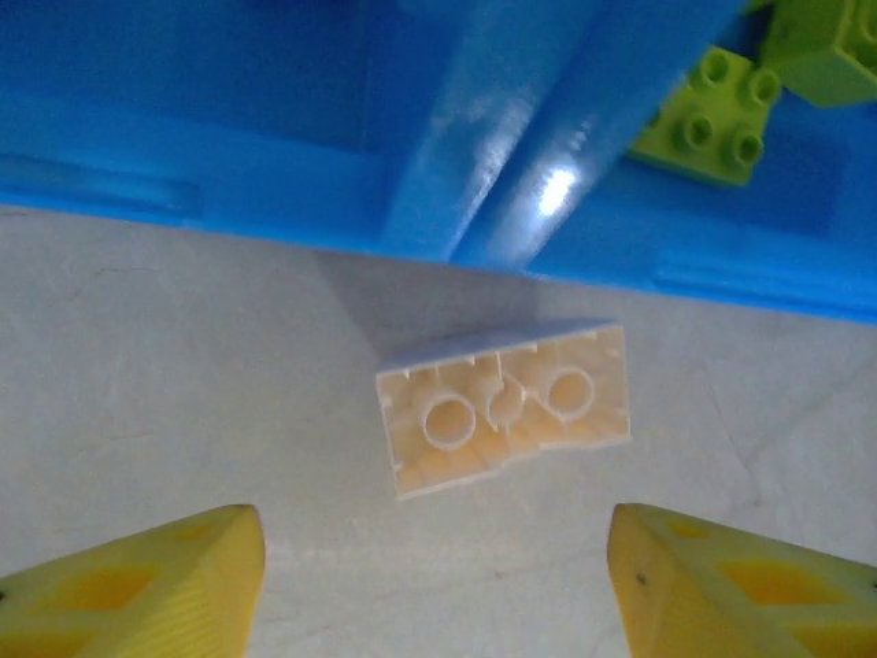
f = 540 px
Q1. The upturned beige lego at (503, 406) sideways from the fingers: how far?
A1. right: 1.7 centimeters

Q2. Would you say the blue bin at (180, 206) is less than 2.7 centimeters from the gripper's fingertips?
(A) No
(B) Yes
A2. A

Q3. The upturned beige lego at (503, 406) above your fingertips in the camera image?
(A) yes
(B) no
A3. A

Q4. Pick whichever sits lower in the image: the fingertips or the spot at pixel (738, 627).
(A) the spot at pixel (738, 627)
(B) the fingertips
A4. A

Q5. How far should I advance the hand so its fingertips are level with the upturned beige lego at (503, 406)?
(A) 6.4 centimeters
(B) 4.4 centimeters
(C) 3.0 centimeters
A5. B

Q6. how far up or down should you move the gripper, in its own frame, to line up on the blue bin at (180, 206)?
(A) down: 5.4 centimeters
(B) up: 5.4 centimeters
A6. B

